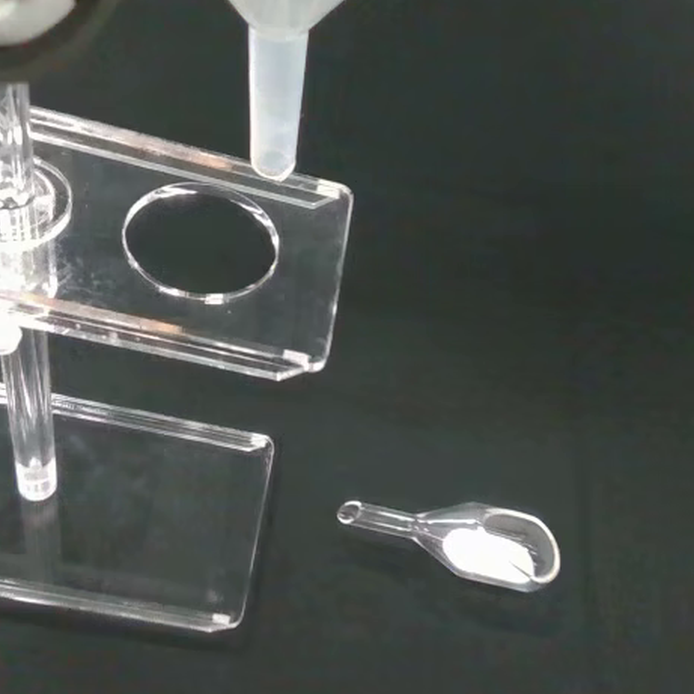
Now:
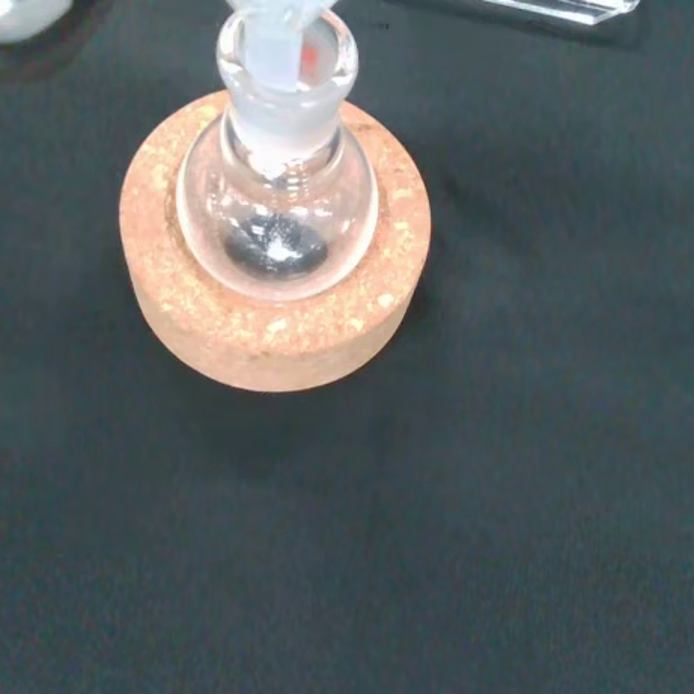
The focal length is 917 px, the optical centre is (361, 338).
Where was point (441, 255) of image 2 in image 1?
out of view
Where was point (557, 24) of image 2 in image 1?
[179, 634]
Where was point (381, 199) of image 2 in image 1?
out of view
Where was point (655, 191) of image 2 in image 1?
out of view
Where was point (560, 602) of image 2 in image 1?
out of view
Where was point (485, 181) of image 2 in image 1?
out of view
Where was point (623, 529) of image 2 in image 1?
out of view
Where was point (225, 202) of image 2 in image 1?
out of view
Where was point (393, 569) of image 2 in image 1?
out of view
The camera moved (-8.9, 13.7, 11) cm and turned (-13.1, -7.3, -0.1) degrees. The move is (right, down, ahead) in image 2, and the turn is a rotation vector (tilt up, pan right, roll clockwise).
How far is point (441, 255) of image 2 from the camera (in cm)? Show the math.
Same point in image 1: out of view, so can't triangulate
Depth ≈ 26.6 cm
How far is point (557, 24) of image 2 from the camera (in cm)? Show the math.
Same point in image 1: (179, 634)
Lens distortion: small
Without the rotation = (179, 634) rotated by (13.1, 7.3, 0.1) degrees = (304, 411)
Parallax in y = 411 − 24 = 387 px
Pixels from centre = 411 − 338 = 73 px
Depth = (focal length × move down − pixels from centre × move ahead) ÷ parallax = (917 × 13.7 − 73 × 11) ÷ 387 = (12562.9 − 803) ÷ 387 = 11759.9 ÷ 387 = 30.4 cm
